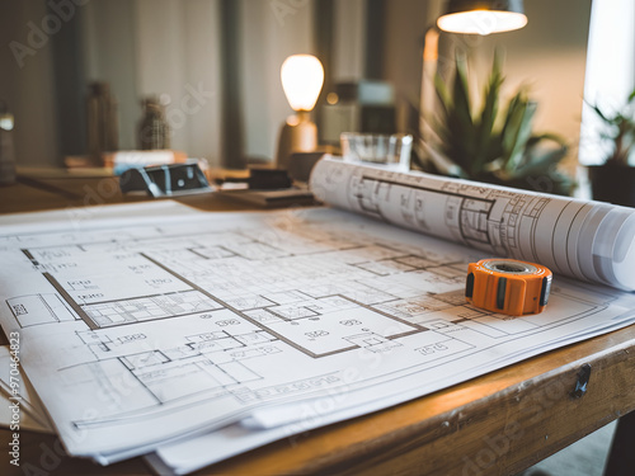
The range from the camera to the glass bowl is 1.29 m.
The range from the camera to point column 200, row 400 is 0.69 m.
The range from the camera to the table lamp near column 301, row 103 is 1.62 m.
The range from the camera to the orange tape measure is 0.80 m.
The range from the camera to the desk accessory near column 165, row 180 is 1.23 m.
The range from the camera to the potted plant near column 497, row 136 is 1.74 m.
